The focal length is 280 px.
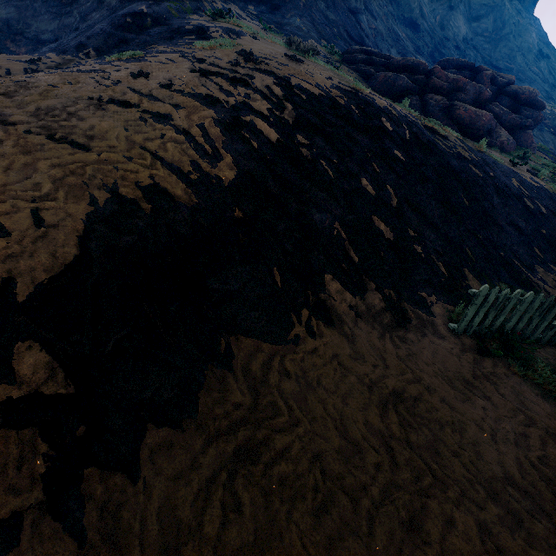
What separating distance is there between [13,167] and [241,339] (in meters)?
3.00

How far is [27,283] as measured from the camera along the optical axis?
6.61ft

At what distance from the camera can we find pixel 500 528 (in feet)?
7.50

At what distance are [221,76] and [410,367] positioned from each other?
25.3 ft

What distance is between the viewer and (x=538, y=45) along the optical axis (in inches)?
1838

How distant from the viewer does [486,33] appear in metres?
41.3

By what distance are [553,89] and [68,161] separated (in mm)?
67703

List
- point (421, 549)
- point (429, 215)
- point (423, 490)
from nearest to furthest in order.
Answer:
point (421, 549)
point (423, 490)
point (429, 215)

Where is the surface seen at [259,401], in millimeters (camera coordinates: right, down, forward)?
(-194, 1285, 2885)

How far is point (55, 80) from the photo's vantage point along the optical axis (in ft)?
17.6

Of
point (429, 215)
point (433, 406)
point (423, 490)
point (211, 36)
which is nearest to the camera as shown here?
point (423, 490)

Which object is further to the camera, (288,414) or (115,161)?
(115,161)

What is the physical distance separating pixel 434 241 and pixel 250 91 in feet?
18.8

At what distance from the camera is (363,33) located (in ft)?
78.9

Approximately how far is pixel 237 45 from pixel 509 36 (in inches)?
2252

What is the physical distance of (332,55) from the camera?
58.6 ft

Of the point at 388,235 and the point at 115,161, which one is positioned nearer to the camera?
the point at 115,161

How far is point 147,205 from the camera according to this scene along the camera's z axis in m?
3.18

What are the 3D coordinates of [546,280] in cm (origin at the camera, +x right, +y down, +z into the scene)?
(820, 7, 851)

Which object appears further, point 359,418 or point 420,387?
point 420,387

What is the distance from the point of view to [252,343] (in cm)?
340

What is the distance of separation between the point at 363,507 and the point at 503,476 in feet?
5.29

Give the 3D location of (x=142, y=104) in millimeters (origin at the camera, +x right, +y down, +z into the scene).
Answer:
(-2356, -3003, 4816)
